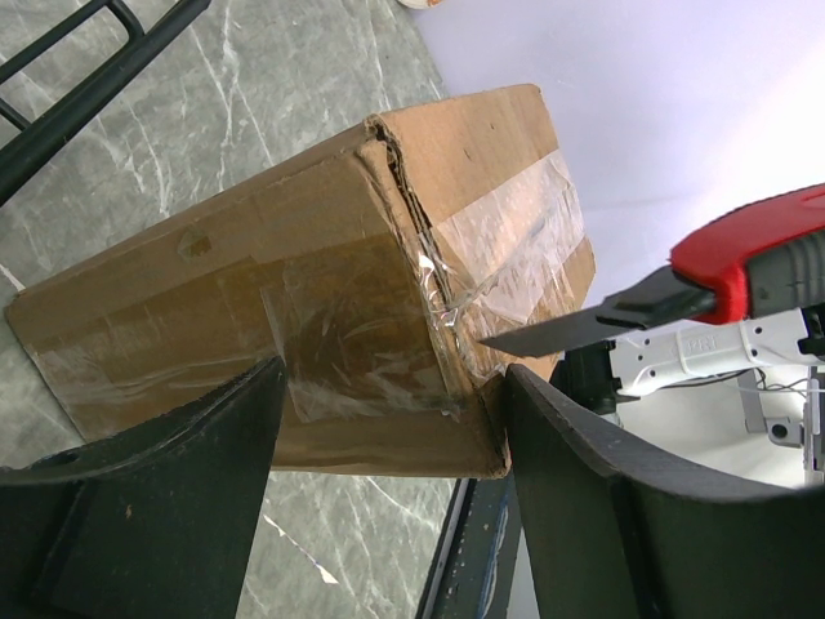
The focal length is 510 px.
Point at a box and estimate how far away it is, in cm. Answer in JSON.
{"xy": [419, 235], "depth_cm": 12.1}
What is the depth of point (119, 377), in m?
0.201
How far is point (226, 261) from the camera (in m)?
0.144
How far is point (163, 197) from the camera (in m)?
0.309
